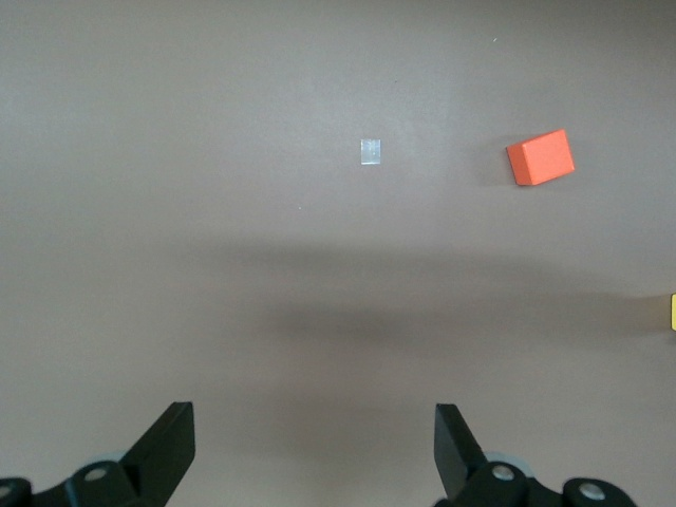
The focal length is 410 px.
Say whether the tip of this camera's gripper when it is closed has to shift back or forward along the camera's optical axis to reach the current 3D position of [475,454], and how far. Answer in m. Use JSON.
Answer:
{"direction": "back", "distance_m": 0.049}

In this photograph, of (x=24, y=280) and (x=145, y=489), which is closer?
(x=145, y=489)

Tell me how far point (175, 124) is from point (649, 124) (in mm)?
572

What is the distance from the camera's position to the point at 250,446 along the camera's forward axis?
59.1cm

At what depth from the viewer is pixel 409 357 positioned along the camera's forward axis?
556 millimetres

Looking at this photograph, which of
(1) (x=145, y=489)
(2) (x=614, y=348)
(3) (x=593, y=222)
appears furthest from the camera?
(2) (x=614, y=348)

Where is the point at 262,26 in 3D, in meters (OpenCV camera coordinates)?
(-0.092, -0.270, 0.475)

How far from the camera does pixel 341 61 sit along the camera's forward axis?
18.93 inches

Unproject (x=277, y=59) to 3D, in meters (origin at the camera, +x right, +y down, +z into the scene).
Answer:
(-0.076, -0.235, 0.482)

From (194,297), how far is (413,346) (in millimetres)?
301

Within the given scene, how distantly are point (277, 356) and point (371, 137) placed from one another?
31.4 centimetres

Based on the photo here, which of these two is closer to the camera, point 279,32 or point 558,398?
point 279,32

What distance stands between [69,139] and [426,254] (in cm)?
47.1

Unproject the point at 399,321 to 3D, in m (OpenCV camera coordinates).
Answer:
(0.078, 0.085, 0.546)

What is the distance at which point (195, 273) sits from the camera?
539 millimetres

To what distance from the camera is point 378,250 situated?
527mm

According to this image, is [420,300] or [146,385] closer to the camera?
[420,300]

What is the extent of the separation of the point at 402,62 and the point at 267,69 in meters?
0.160

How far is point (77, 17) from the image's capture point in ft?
1.567

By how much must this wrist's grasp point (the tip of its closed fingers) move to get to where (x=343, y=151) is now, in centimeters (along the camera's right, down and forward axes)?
(1.3, -19.3, 33.8)

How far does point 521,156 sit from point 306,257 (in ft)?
0.929

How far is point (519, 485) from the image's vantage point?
3.91 inches

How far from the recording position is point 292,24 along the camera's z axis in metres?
0.474

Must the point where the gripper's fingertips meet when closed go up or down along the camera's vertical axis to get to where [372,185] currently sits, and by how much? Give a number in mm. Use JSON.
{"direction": "up", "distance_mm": 153}

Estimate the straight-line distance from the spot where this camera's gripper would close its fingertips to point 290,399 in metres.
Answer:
0.436

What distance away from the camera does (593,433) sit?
57.2 cm

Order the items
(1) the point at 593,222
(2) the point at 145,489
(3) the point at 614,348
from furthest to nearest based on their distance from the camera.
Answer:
(3) the point at 614,348 → (1) the point at 593,222 → (2) the point at 145,489
